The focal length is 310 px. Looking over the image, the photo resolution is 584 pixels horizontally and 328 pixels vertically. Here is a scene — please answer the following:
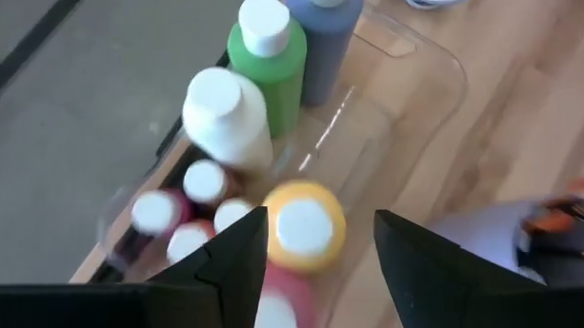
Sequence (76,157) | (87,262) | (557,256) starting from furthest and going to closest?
(76,157) → (87,262) → (557,256)

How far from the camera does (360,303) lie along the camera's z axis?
295 millimetres

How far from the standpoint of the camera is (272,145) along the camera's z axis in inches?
12.55

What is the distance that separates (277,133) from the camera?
30.5 cm

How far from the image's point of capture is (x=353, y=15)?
19.7cm

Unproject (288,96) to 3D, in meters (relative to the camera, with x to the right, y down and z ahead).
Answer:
(-0.003, -0.049, 0.223)

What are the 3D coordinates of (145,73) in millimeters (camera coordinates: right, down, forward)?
(-592, -365, 1245)

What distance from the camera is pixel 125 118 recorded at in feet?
3.978

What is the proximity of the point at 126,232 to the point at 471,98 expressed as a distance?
38.0 centimetres

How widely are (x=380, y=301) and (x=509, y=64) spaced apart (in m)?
0.298

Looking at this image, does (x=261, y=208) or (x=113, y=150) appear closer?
(x=261, y=208)

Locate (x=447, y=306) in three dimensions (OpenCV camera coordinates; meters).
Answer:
(0.033, 0.030, 0.064)

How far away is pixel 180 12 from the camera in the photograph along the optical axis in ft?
4.247

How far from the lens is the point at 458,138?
328 millimetres

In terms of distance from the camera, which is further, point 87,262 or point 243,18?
point 87,262

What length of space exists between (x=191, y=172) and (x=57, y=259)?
125.4 centimetres

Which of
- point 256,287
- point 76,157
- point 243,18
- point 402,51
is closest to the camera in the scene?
point 256,287

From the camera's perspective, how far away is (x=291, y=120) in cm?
28.9

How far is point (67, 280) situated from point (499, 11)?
4.699 feet

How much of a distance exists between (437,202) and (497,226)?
111 mm

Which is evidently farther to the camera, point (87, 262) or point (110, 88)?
point (110, 88)

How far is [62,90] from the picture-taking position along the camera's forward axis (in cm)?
122.6

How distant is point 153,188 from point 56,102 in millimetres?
1253
